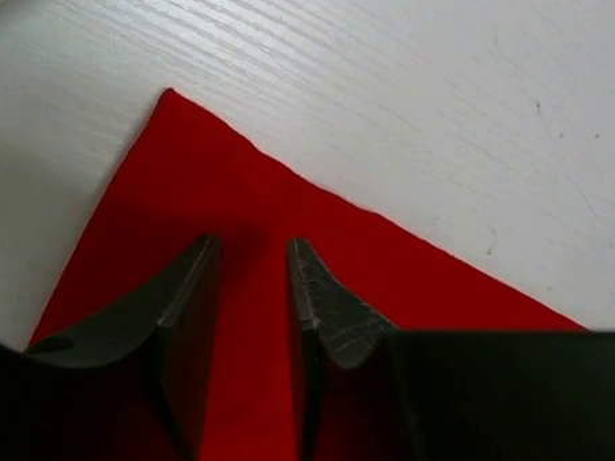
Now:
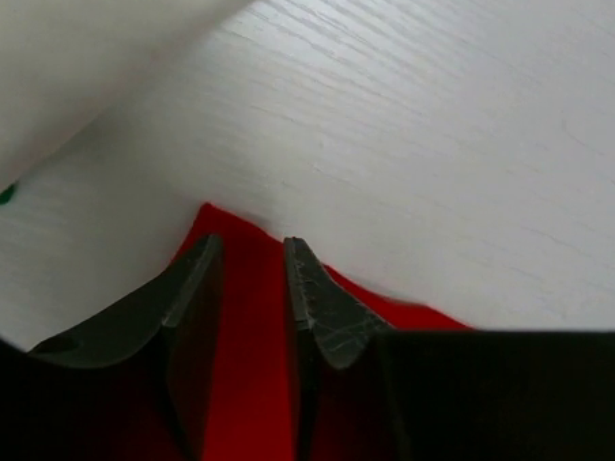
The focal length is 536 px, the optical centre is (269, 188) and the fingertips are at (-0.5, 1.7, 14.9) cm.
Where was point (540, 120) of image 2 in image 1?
[474, 33]
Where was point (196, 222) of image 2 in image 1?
[157, 109]
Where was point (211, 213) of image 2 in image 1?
[172, 99]
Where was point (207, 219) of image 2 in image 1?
[168, 106]
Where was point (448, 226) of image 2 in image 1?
[398, 133]
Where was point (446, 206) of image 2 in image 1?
[396, 112]
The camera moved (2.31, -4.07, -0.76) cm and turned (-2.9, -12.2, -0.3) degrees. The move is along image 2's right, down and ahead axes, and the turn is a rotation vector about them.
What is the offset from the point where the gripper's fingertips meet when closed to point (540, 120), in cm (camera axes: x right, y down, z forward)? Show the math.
Same point in image 1: (474, 33)
Lens distortion: small
Without the rotation = (474, 33) rotated by (2.9, 12.2, 0.3) degrees = (625, -16)
Shift in y = -16 - 120 = -136 px
Pixels from centre = -16 - 188 = -204 px
Depth = (focal length × move down - pixels from centre × move ahead) / shift = (536 × (-4.07) - (-204) × (-0.76)) / (-136) = (-2181.52 - 155.04) / (-136) = -2336.56 / (-136) = 17.2 cm
Right of the camera = (x - centre x) × depth / focal length = (540 - 269) × 17.2 / 536 = 8.7 cm
Down from the camera = (y - centre y) × depth / focal length = (120 - 188) × 17.2 / 536 = -2.2 cm
Offset = (right, down, depth) - fingertips = (8.7, -2.2, 17.2) - (-0.5, 1.7, 14.9) = (9.2, -3.9, 2.3) cm
Would the fingertips close on that exact spot? no
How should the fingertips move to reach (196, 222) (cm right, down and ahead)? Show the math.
Same point in image 1: (157, 109)
Lens distortion: small
Without the rotation = (157, 109) rotated by (2.9, 12.2, 0.3) degrees = (273, 83)
Shift in y = 83 - 222 = -139 px
Pixels from centre = 83 - 188 = -105 px
Depth = (focal length × move down - pixels from centre × move ahead) / shift = (536 × (-4.07) - (-105) × (-0.76)) / (-139) = (-2181.52 - 79.8) / (-139) = -2261.32 / (-139) = 16.3 cm
Right of the camera = (x - centre x) × depth / focal length = (196 - 269) × 16.3 / 536 = -2.2 cm
Down from the camera = (y - centre y) × depth / focal length = (222 - 188) × 16.3 / 536 = 1.0 cm
Offset = (right, down, depth) - fingertips = (-2.2, 1.0, 16.3) - (-0.5, 1.7, 14.9) = (-1.7, -0.7, 1.4) cm
Would the fingertips close on that exact spot? maybe
